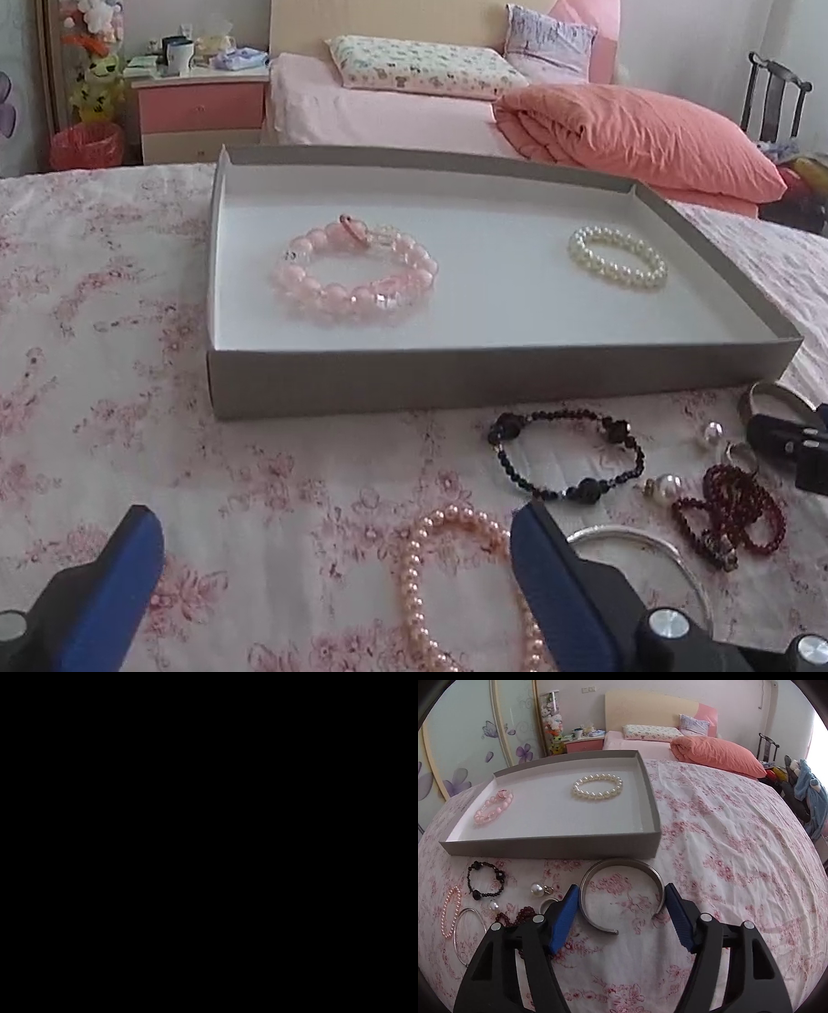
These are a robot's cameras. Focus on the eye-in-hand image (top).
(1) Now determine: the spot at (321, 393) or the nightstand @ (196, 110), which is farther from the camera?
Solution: the nightstand @ (196, 110)
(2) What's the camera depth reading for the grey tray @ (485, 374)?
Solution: 8.5 inches
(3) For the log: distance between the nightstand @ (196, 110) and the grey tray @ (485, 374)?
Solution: 71.2 inches
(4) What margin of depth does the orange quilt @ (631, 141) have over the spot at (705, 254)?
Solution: 31.2 inches
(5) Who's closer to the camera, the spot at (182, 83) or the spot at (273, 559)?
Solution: the spot at (273, 559)
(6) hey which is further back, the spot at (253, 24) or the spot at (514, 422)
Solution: the spot at (253, 24)
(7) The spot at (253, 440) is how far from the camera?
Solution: 7.8 inches
